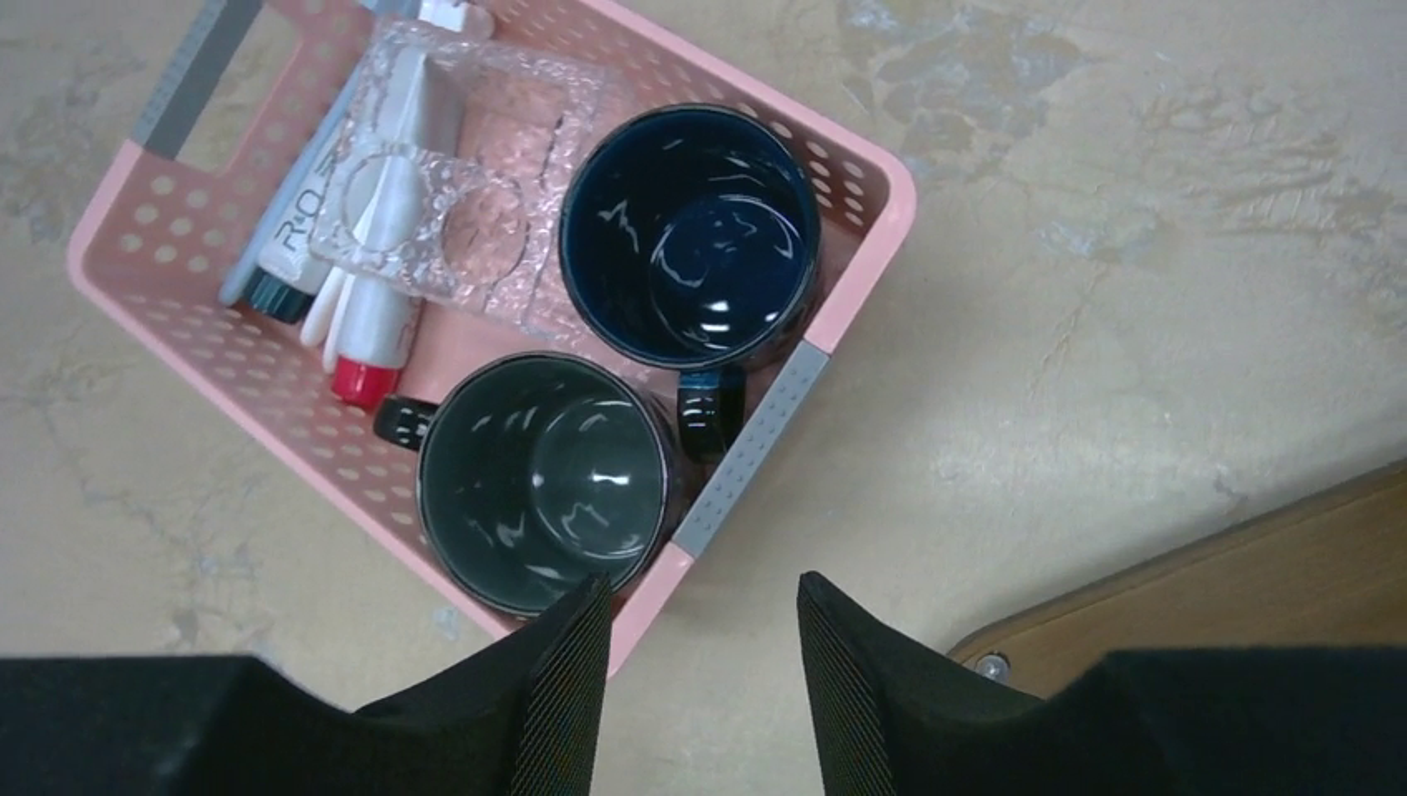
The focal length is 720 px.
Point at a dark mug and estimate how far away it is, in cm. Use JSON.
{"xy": [555, 476], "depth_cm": 31.0}
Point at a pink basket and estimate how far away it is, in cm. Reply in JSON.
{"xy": [163, 231], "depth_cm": 32.3}
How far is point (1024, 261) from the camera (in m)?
0.298
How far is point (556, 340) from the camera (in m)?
0.261
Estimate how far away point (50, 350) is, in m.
0.412
